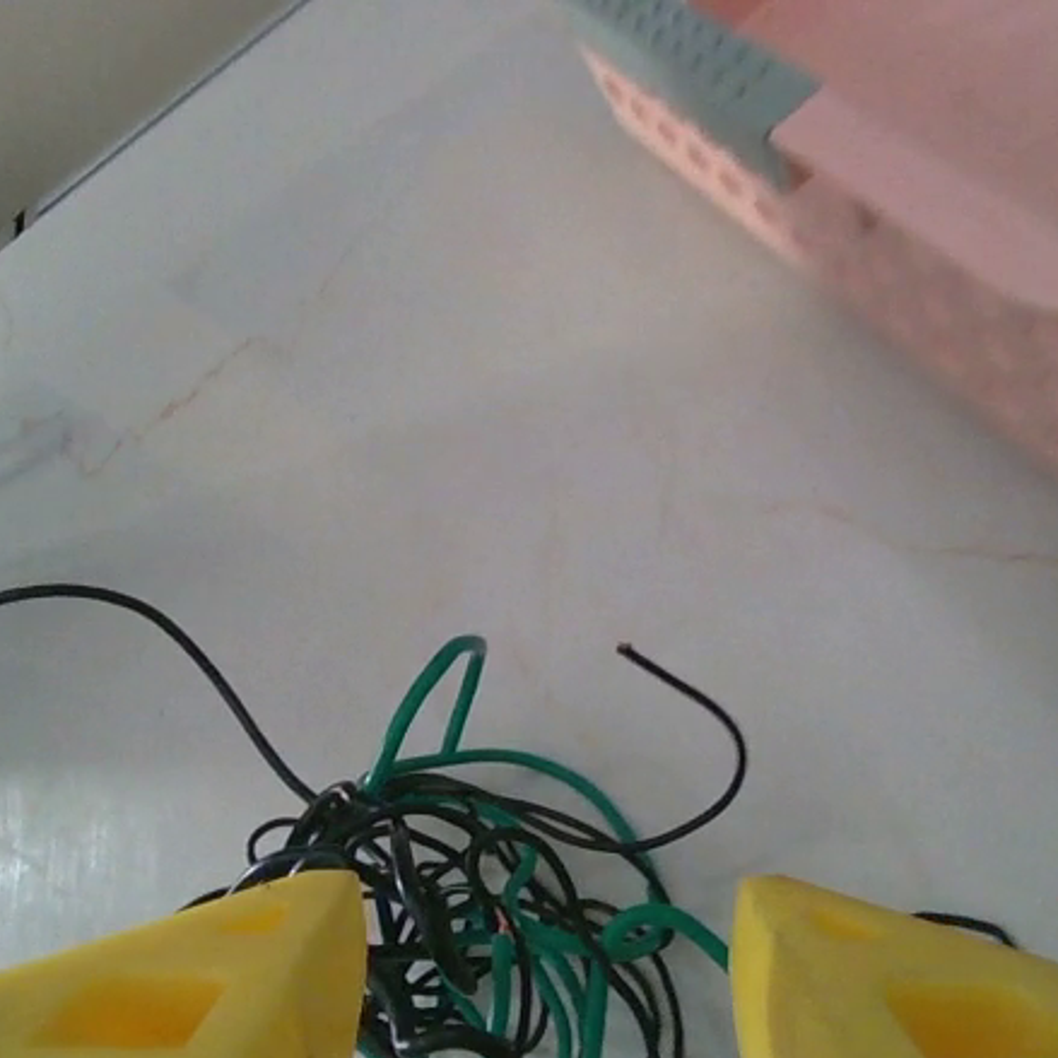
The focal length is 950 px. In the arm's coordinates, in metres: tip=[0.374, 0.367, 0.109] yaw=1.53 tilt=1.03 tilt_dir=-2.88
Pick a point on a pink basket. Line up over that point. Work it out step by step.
Pink basket: at (1056, 191)
Spot straight below the gripper: (776, 990)
Gap right in the image ≈ 0.080 m
Gap up in the image ≈ 0.155 m
Image right, in the arm's axes = (cos(yaw), sin(yaw)) = (cos(1.53), sin(1.53)) = (0.041, 0.999)
Image up, in the arm's axes = (-sin(yaw), cos(yaw)) = (-0.999, 0.041)
Move = gap right · image right + gap up · image up = 0.080 · (0.041, 0.999) + 0.155 · (-0.999, 0.041) = (-0.152, 0.086) m
Target = tip + move = (0.374, 0.367) + (-0.152, 0.086) = (0.222, 0.453) m
Distance to move = √((-0.152)² + 0.086²) = 0.175 m
Lined up before the move (within 0.02 m)? 0.175 ≥ 0.02, so no
